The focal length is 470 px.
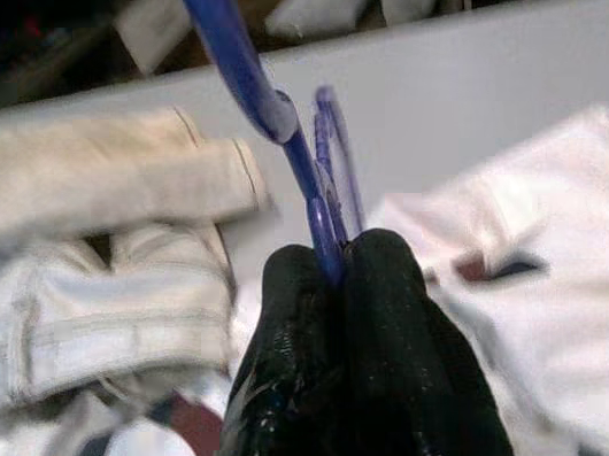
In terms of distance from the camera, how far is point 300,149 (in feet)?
0.275

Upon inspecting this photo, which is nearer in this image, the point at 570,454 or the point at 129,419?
the point at 570,454

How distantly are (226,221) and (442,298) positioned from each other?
0.517ft

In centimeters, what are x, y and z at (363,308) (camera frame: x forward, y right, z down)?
(7.2, 0.9, 1.2)

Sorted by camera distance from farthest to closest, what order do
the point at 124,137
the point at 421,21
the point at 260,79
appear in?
the point at 421,21, the point at 124,137, the point at 260,79

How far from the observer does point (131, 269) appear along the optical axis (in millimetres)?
254

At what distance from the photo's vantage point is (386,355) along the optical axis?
0.206 ft

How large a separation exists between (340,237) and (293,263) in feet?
0.042

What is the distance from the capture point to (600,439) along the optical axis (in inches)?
6.49

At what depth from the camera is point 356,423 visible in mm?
65

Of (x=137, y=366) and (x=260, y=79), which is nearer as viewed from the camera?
(x=260, y=79)

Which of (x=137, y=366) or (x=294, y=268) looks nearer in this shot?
(x=294, y=268)

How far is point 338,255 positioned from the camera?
8.6 centimetres

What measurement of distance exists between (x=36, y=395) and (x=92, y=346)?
0.031 meters

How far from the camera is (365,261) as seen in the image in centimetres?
8.2

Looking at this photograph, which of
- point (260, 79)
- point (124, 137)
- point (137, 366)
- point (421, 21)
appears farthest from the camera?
point (421, 21)

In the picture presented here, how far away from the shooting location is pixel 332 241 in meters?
0.087

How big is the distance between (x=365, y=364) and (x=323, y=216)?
1.31 inches

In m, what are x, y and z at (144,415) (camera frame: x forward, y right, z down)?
(0.226, -0.077, 0.090)

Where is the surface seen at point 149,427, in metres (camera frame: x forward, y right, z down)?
(0.221, -0.073, 0.094)

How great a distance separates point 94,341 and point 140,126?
16.4cm

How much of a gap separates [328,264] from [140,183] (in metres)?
0.252

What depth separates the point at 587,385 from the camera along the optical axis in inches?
7.47
